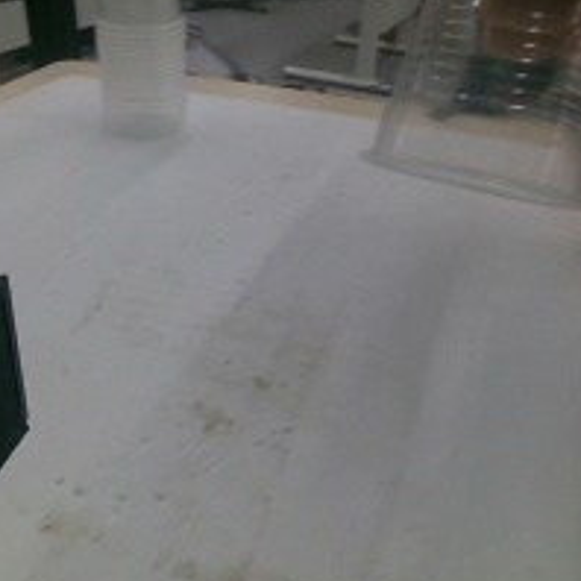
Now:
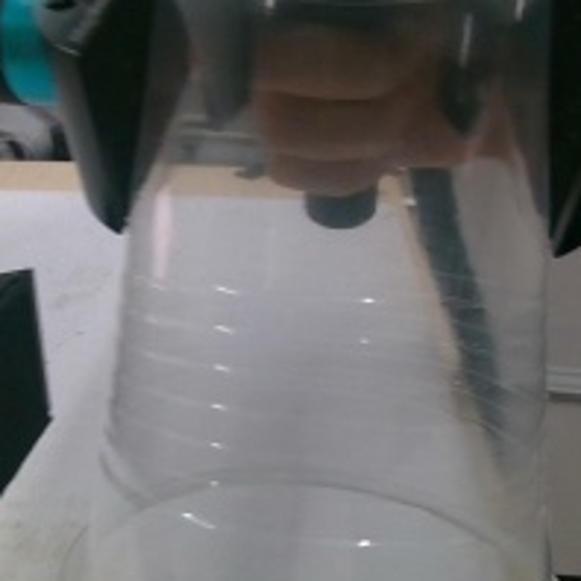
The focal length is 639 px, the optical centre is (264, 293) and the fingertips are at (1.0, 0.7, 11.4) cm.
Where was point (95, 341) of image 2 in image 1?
[305, 207]
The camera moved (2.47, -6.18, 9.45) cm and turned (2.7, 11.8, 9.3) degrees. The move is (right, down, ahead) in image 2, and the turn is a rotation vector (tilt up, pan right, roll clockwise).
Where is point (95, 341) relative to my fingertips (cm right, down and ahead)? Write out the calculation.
In image 1: (305, 207)
Lens distortion: small
Without the rotation = (305, 207) rotated by (-2.7, -11.8, -9.3) degrees = (161, 242)
Shift in y = 242 - 341 = -99 px
Pixels from centre = 242 - 293 = -51 px
Depth = (focal length * move down - pixels from centre * move ahead) / shift = (639 * (-6.18) - (-51) * 9.45) / (-99) = (-3949.02 - (-481.95)) / (-99) = -3467.07 / (-99) = 35.0 cm
Right of the camera = (x - centre x) * depth / focal length = (95 - 264) * 35.0 / 639 = -9.3 cm
Down from the camera = (y - centre y) * depth / focal length = (341 - 293) * 35.0 / 639 = 2.6 cm
Offset = (right, down, depth) - fingertips = (-9.3, 2.6, 35.0) - (1.0, 0.7, 11.4) = (-10.3, 1.9, 23.6) cm
Between the fingers? no
